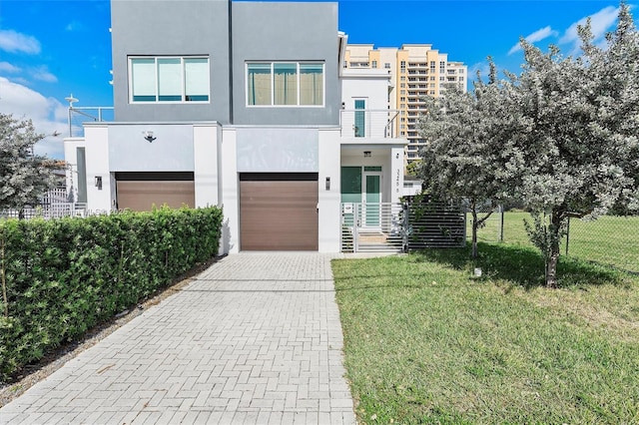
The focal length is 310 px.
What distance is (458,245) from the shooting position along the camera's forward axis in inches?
426

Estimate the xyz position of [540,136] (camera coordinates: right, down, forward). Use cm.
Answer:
(402, -139, 554)

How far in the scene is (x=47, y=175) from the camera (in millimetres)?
11781

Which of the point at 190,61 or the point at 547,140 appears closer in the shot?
the point at 547,140

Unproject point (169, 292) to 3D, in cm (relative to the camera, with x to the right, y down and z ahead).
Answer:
(-329, 176, 669)

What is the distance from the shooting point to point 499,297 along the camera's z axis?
5.82 m

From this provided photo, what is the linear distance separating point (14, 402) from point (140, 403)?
124 cm

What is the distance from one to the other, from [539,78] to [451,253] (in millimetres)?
5890

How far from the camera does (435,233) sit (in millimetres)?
10758

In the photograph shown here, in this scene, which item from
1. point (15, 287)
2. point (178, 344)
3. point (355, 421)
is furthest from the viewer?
point (178, 344)

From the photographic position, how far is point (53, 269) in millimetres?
3773

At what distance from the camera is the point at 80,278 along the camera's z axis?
168 inches

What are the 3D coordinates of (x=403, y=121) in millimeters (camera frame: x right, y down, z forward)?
(21763, -23566, 78688)

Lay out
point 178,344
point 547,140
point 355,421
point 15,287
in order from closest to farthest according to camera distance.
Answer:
point 355,421, point 15,287, point 178,344, point 547,140

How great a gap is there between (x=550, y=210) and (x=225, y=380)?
19.2ft

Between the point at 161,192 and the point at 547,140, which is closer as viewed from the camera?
the point at 547,140

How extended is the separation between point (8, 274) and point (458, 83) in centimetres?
1016

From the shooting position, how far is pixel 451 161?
23.2 ft

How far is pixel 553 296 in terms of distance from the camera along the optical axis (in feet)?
18.9

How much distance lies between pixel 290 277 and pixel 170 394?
4732mm

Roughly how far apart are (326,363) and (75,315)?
340 centimetres

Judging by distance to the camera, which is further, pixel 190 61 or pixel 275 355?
pixel 190 61

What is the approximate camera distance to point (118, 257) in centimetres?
521
